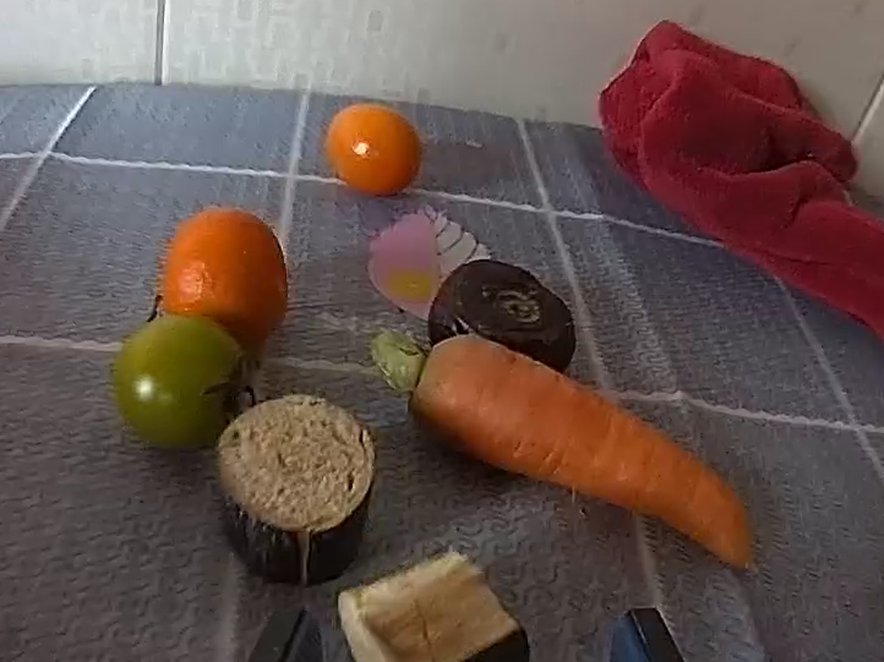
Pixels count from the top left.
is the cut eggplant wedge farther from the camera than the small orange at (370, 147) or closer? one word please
closer
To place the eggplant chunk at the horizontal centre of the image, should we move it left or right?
right
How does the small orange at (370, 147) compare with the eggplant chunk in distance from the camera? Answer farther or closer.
farther
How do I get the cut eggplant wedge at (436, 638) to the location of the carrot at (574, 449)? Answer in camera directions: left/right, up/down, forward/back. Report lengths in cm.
right by 3.3, up by 3.3, forward by 5.2
